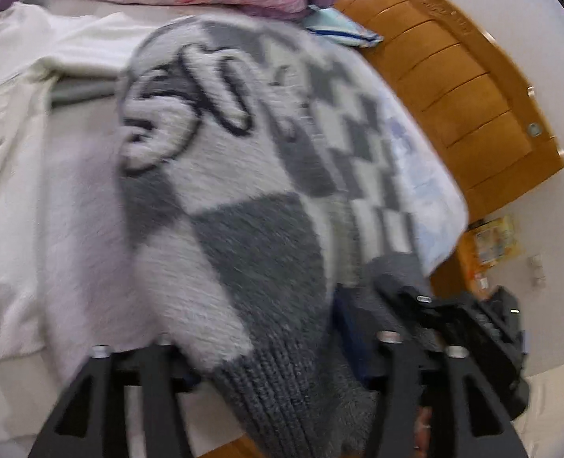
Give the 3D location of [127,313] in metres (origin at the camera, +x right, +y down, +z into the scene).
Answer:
(-0.096, 0.052, 0.120)

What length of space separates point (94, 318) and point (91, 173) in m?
0.102

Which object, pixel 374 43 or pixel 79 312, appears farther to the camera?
pixel 374 43

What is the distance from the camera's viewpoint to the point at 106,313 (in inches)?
4.42

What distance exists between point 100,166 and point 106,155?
0.011 metres

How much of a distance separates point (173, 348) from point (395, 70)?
3.666ft

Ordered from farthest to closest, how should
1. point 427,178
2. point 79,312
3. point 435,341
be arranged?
point 427,178, point 435,341, point 79,312

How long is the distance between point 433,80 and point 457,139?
25.8 cm

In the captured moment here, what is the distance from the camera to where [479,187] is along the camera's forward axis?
640 millimetres

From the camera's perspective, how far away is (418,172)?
1.791 feet

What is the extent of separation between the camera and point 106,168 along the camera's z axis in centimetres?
14.1

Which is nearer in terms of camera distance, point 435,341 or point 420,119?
point 435,341

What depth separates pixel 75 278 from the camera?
0.349ft

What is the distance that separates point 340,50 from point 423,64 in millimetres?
349

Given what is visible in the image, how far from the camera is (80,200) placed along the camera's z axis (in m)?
0.122

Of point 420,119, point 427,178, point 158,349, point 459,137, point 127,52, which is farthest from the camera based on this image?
point 420,119

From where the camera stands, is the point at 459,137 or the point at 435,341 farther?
the point at 459,137

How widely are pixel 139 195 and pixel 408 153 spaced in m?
0.666

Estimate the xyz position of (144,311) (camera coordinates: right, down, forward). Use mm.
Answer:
(-85, 51, 126)

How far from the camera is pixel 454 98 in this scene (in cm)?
63.4

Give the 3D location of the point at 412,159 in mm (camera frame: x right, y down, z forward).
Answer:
(354, -187, 565)

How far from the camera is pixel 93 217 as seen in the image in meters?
0.125

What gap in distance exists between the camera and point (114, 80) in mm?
166
